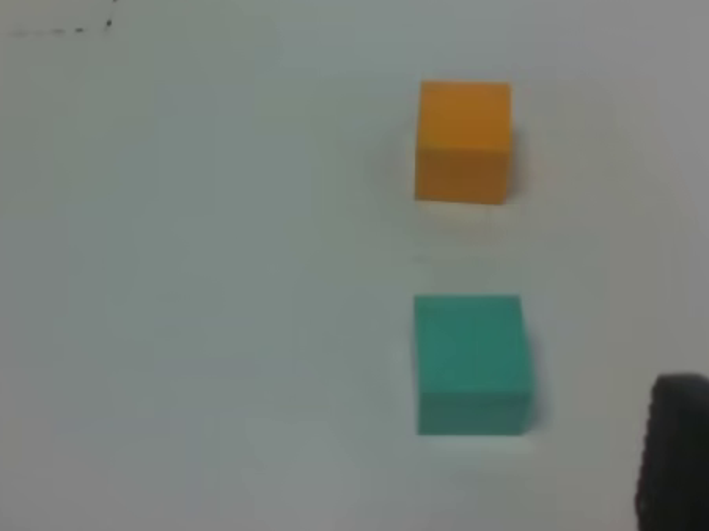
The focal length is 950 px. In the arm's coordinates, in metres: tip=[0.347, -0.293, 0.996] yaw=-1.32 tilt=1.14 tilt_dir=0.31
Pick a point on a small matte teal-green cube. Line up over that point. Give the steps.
Small matte teal-green cube: at (470, 362)
Spot straight below the gripper: below the picture
Offset right in the picture ≈ 0.059 m
Offset up in the picture ≈ 0.128 m
Picture right, in the arm's axes = (cos(yaw), sin(yaw)) = (cos(-1.32), sin(-1.32)) = (0.248, -0.969)
Picture up, in the arm's axes = (-sin(yaw), cos(yaw)) = (0.969, 0.248)
Move = offset right × picture right + offset up × picture up = 0.059 × (0.248, -0.969) + 0.128 × (0.969, 0.248) = (0.139, -0.025) m
Target = tip + move = (0.347, -0.293) + (0.139, -0.025) = (0.486, -0.318) m
Distance to move = √(0.139² + (-0.025)²) = 0.141 m
Lined up already (within 0.02 m)? 0.141 ≥ 0.02, so no
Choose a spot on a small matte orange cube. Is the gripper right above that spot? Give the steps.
Small matte orange cube: at (462, 140)
Spot straight below the gripper: below the picture
Offset right in the picture ≈ 0.072 m
Offset up in the picture ≈ 0.234 m
Picture right, in the arm's axes = (cos(yaw), sin(yaw)) = (cos(-1.32), sin(-1.32)) = (0.248, -0.969)
Picture up, in the arm's axes = (-sin(yaw), cos(yaw)) = (0.969, 0.248)
Move = offset right × picture right + offset up × picture up = 0.072 × (0.248, -0.969) + 0.234 × (0.969, 0.248) = (0.245, -0.012) m
Target = tip + move = (0.347, -0.293) + (0.245, -0.012) = (0.592, -0.305) m
Distance to move = √(0.245² + (-0.012)²) = 0.245 m
Lined up (within 0.02 m)? 0.245 ≥ 0.02, so no
